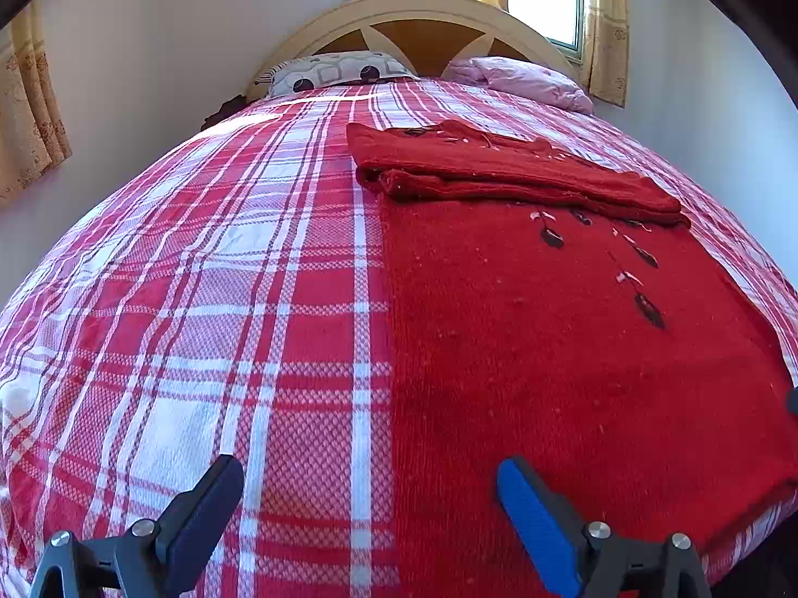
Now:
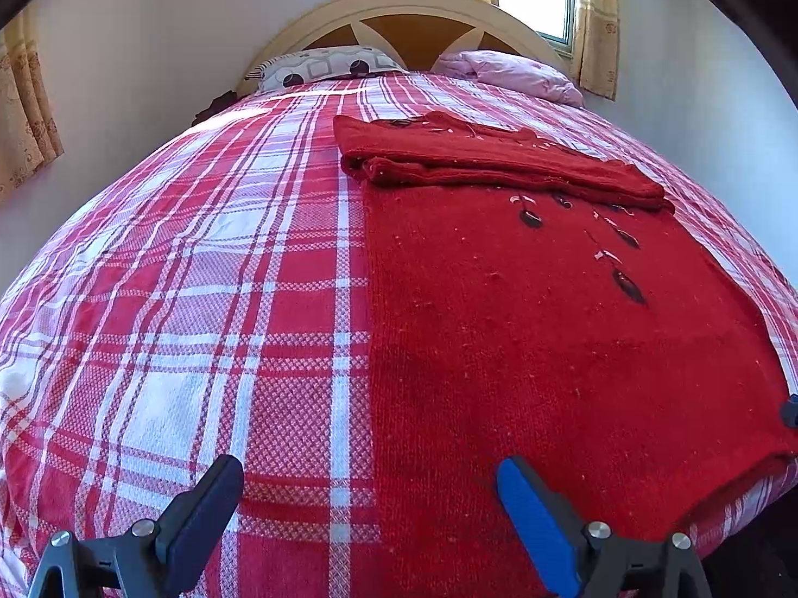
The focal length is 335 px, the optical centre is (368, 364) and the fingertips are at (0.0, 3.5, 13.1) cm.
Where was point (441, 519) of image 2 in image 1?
[460, 560]
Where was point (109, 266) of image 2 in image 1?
[115, 278]
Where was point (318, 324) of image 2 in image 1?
[337, 353]
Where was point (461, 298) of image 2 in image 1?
[484, 325]
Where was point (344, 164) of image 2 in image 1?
[360, 175]
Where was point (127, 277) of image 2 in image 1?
[133, 291]
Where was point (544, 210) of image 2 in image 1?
[564, 227]
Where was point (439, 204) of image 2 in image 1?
[458, 221]
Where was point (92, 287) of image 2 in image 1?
[97, 301]
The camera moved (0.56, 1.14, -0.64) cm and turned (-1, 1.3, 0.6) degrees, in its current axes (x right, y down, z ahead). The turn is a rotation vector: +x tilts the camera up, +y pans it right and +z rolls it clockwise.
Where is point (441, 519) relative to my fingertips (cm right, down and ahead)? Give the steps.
Match in image 1: (460, 560)
Lens distortion: too large to triangulate
Depth ≈ 9.9 cm
Right of the camera ≈ 2.4 cm
Down from the camera ≈ 5.1 cm
From the fingertips = (right, down, depth) − fingertips = (2.4, 5.1, 9.9) − (0.0, 3.5, 13.1) = (2.4, 1.6, -3.2) cm
Between the fingers? maybe
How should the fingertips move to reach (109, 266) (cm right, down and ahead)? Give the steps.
Match in image 1: (115, 278)
Lens distortion: too large to triangulate
Depth ≈ 20.4 cm
Right of the camera ≈ -21.2 cm
Down from the camera ≈ -8.1 cm
From the fingertips = (right, down, depth) − fingertips = (-21.2, -8.1, 20.4) − (0.0, 3.5, 13.1) = (-21.2, -11.6, 7.3) cm
Between the fingers? no
